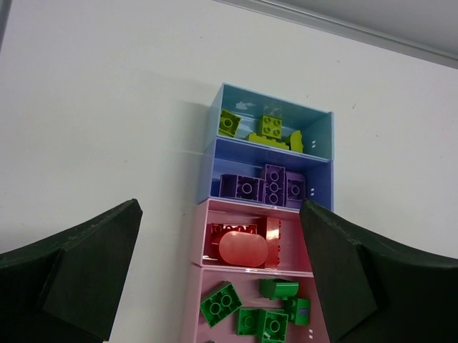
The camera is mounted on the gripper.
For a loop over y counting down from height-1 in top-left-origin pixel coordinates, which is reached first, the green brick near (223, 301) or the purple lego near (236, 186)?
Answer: The green brick
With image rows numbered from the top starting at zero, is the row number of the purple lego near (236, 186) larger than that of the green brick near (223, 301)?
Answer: No
